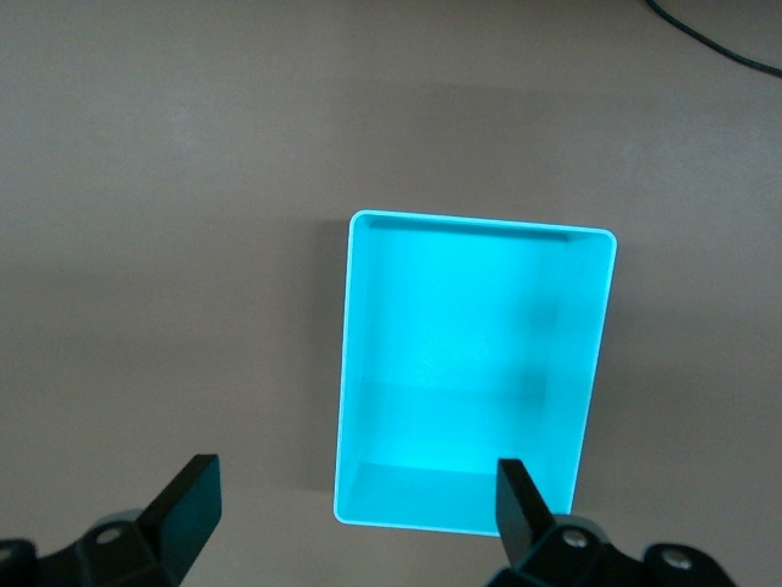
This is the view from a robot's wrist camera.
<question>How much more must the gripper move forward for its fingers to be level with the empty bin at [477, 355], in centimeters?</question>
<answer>about 37.6 centimeters</answer>
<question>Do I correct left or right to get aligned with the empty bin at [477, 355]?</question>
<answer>right</answer>
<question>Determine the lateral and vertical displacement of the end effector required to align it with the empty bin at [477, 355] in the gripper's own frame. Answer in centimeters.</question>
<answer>11.0 centimeters right / 5.3 centimeters down</answer>
